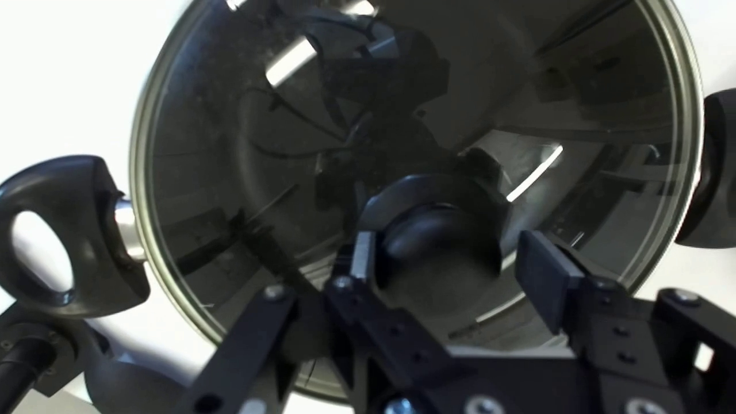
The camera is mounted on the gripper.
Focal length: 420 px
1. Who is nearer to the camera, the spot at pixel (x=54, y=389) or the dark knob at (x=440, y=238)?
dark knob at (x=440, y=238)
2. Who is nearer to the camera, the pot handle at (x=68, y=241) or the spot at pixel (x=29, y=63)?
pot handle at (x=68, y=241)
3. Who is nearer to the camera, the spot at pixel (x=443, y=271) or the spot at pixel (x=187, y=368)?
spot at pixel (x=443, y=271)
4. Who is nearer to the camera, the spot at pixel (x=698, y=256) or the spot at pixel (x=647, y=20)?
spot at pixel (x=647, y=20)
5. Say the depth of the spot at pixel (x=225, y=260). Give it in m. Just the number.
0.203
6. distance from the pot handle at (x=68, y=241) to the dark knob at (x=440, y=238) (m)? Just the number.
0.176
